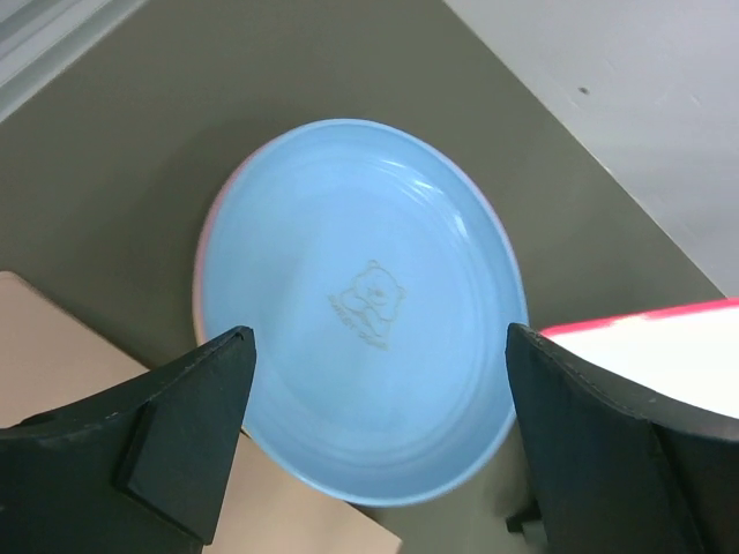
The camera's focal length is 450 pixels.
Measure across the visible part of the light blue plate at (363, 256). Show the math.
True size ≈ 20.1 cm
Edge pixels: (280, 137), (453, 487)
Apparent size = √((453 − 280)² + (487 − 137)²) = 390 px
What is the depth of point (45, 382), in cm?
19.4
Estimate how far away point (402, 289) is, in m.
0.274
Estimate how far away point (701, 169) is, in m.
0.421
